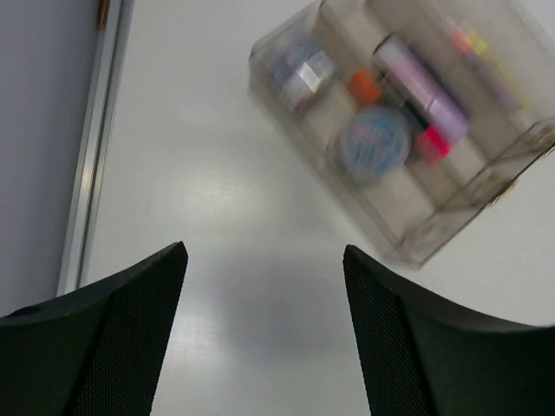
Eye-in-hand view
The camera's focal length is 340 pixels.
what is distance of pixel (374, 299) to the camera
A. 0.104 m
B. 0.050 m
A
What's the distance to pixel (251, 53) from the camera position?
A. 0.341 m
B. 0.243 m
A
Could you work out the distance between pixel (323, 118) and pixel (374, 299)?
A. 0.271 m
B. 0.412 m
A
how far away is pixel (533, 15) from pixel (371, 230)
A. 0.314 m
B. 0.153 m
A
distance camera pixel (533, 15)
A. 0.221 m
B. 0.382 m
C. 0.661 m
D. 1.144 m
B
